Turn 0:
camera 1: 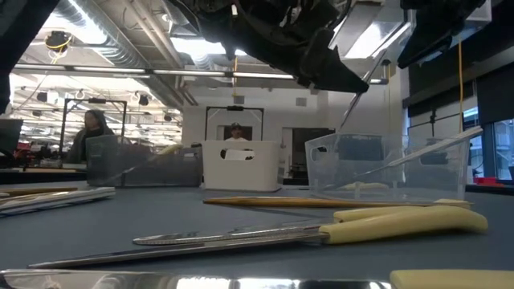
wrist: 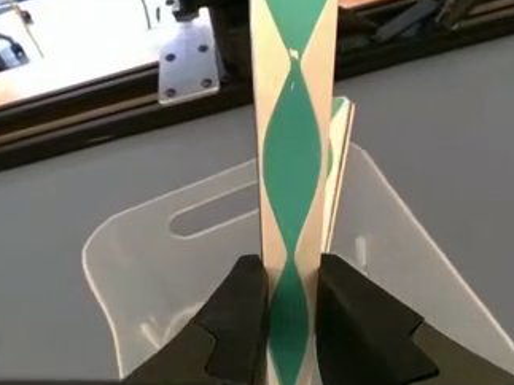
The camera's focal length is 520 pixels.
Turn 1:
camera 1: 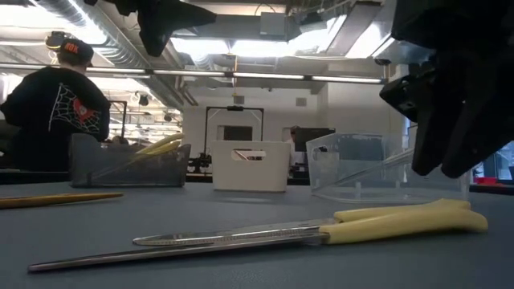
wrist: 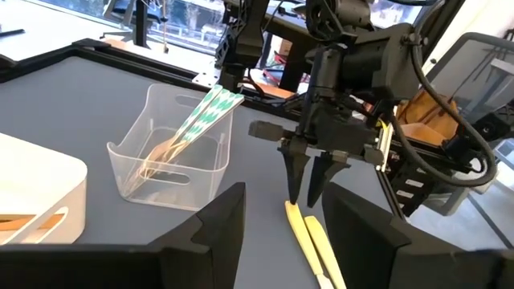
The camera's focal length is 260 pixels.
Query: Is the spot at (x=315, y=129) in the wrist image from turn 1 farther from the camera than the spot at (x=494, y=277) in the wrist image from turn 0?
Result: yes
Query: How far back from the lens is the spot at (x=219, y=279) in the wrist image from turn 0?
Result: 284 mm
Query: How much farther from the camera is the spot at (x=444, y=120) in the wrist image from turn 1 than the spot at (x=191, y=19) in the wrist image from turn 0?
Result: 707 mm
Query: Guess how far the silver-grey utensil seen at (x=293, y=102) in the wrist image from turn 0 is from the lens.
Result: 89 mm
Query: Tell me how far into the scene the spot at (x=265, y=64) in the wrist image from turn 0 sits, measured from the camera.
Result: 88 mm
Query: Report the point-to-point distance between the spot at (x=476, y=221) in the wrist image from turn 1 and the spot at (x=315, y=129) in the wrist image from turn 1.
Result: 2190 mm
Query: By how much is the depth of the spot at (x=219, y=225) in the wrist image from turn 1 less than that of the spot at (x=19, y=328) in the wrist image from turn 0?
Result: 239 mm
